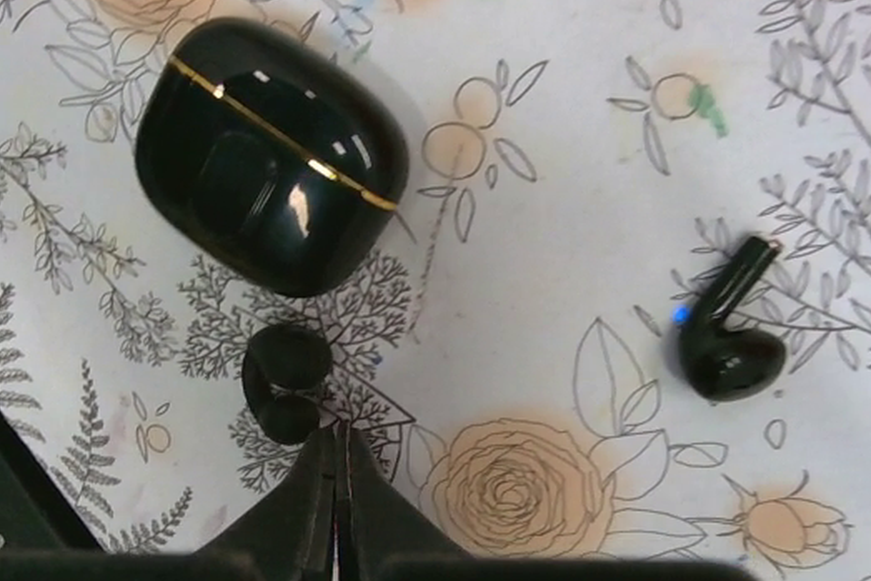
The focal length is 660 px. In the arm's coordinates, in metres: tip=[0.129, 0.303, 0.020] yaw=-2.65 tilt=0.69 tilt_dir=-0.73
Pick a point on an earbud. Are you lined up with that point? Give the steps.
Earbud: at (288, 358)
Going straight down, the gripper lands at: (346, 432)
Offset right in the picture ≈ -0.011 m
Offset up in the picture ≈ 0.020 m
Picture right, in the arm's axes = (cos(yaw), sin(yaw)) = (cos(-2.65), sin(-2.65)) = (-0.882, -0.472)
Picture up, in the arm's axes = (-sin(yaw), cos(yaw)) = (0.472, -0.882)
Move = offset right * picture right + offset up * picture up = -0.011 * (-0.882, -0.472) + 0.020 * (0.472, -0.882) = (0.019, -0.012) m
Target = tip + move = (0.129, 0.303) + (0.019, -0.012) = (0.148, 0.291) m
Length of the move = sqrt(0.019^2 + (-0.012)^2) = 0.022 m
Lined up (within 0.02 m)? 0.022 >= 0.02, so no
